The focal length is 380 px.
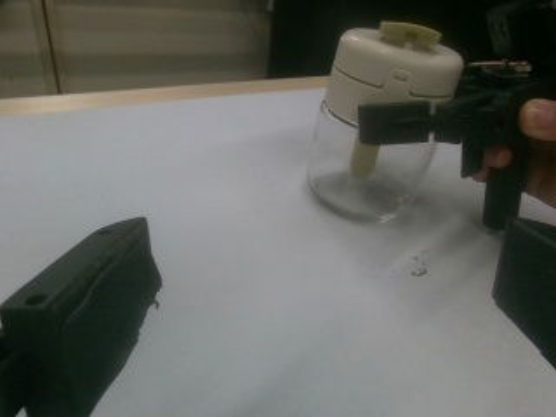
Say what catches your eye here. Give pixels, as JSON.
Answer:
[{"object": "glass jar", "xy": [369, 169]}]

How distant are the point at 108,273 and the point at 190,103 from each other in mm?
358

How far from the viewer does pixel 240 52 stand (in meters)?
1.727

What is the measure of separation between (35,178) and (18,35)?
48.38 inches

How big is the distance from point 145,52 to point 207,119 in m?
1.274

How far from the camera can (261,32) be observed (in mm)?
1732

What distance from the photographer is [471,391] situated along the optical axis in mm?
172

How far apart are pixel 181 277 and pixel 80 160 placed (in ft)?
0.461

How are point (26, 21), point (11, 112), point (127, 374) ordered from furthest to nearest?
1. point (26, 21)
2. point (11, 112)
3. point (127, 374)

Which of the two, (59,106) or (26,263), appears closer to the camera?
(26,263)

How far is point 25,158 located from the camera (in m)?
0.270

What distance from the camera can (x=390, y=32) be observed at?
213 millimetres

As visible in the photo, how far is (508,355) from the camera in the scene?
7.57 inches

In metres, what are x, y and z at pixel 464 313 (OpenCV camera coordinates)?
(0.107, 0.060, 0.212)

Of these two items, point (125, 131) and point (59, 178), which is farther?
point (125, 131)

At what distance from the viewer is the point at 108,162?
0.283 m

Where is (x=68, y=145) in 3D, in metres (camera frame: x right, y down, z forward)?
(-0.162, -0.049, 0.294)

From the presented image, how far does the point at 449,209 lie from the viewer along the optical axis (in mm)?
306
